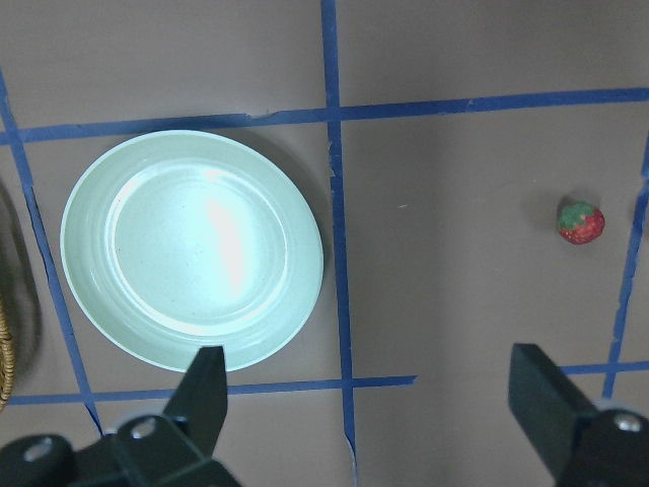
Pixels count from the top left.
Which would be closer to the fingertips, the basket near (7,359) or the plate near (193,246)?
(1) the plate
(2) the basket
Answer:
(1)
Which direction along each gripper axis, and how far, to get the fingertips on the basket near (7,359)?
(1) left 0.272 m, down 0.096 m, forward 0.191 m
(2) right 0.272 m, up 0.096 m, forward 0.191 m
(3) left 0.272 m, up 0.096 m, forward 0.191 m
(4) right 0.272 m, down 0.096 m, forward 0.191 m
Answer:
(1)
